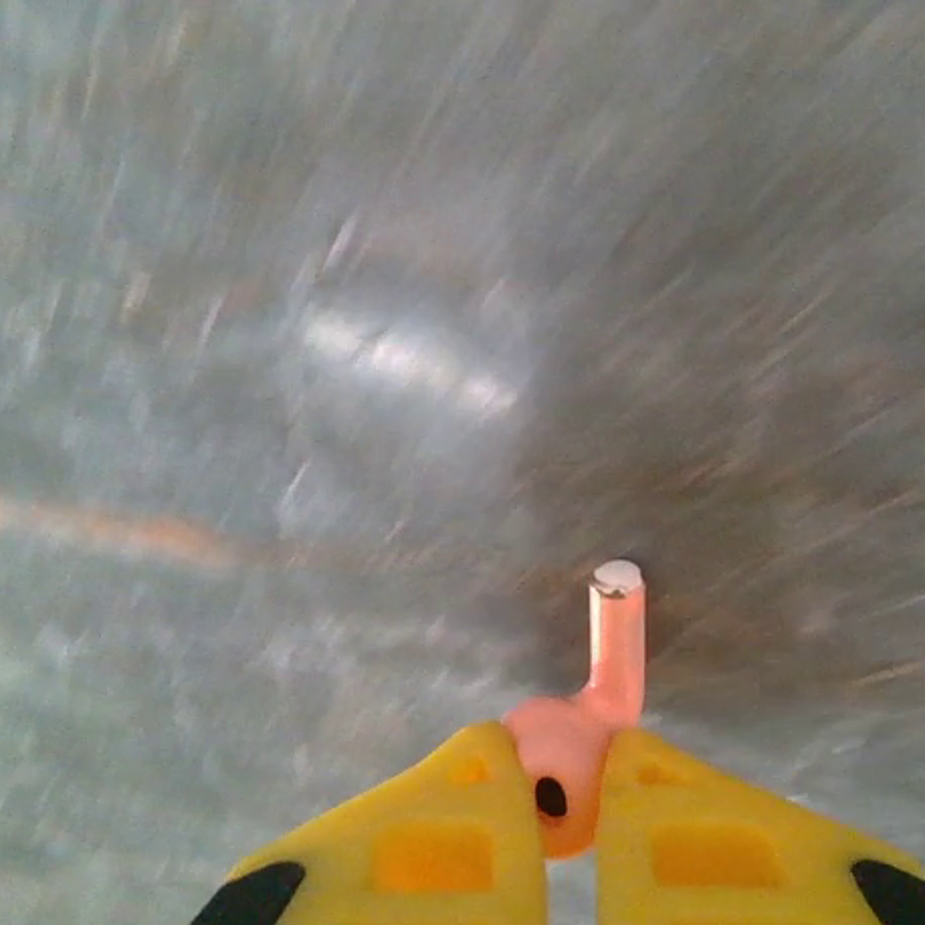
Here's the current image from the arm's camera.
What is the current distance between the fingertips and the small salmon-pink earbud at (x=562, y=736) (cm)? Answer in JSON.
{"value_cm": 0.7}

